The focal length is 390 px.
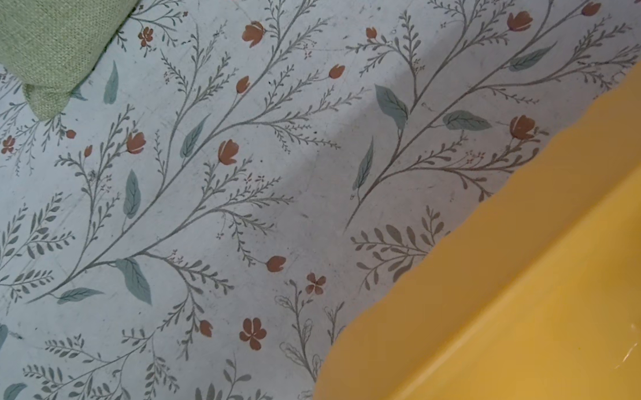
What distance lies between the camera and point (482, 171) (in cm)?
19.6

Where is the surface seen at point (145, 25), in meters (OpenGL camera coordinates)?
(-0.126, 0.116, -0.296)

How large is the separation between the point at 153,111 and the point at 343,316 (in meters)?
0.19

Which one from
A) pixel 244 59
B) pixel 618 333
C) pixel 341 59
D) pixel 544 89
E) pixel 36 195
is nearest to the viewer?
pixel 618 333

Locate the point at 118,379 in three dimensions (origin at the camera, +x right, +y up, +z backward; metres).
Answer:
(-0.128, -0.108, -0.239)

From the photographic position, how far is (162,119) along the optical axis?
0.27m

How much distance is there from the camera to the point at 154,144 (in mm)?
270

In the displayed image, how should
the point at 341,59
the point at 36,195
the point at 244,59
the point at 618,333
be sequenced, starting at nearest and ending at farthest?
the point at 618,333 < the point at 341,59 < the point at 244,59 < the point at 36,195

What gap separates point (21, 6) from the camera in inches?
9.72

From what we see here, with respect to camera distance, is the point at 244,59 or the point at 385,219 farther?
the point at 244,59

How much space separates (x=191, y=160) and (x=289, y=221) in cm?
8.2

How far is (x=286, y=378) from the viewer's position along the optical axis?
0.668 feet

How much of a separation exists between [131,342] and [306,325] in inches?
4.70

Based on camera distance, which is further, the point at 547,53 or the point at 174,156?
the point at 174,156

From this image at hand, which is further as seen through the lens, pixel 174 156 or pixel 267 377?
pixel 174 156

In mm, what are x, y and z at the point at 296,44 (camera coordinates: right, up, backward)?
(-15, 88, -249)

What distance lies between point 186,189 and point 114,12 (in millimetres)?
125

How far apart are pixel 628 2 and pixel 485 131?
8.3cm

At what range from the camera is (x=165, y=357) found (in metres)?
0.23

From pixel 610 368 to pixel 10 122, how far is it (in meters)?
0.42

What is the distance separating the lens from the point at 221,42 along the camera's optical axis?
269 millimetres

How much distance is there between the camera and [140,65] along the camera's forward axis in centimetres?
29.0

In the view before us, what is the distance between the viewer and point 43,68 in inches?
10.77
